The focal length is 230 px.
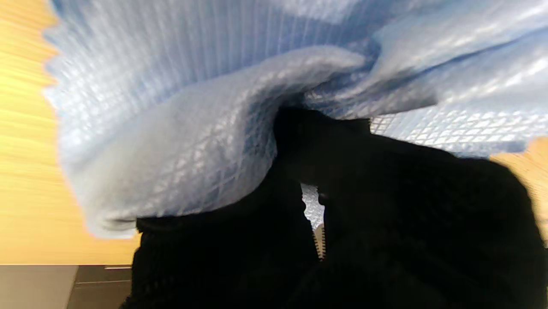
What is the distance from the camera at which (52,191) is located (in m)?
0.149

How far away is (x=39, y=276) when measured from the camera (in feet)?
1.362

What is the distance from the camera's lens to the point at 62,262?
1.061 ft

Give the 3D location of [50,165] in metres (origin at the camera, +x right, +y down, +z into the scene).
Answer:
(-0.122, 0.007, 0.124)

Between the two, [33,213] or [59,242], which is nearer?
[33,213]

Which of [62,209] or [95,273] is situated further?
[95,273]

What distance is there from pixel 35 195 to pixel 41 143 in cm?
7.2

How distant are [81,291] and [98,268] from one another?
48 mm

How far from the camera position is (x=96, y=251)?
11.30 inches

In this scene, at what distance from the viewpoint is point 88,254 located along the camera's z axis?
0.299m

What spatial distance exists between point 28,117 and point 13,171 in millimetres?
59

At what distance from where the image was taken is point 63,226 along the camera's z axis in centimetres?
20.3

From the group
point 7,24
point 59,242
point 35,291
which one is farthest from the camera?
point 35,291

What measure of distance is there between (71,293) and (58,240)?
320 mm

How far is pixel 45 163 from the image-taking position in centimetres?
12.2

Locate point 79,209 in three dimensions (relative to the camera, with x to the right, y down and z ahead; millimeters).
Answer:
(-149, 43, 175)

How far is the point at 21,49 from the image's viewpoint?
0.071m

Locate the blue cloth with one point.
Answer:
[179, 128]
